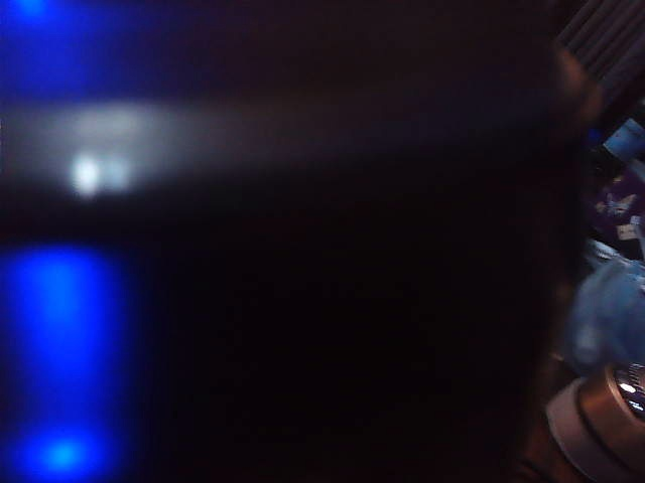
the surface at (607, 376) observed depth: 29.2 cm.
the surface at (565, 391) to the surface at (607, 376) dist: 3.1 cm.
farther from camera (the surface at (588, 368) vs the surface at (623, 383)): The surface at (588, 368).
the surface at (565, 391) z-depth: 31.4 cm.
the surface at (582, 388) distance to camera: 30.1 cm.
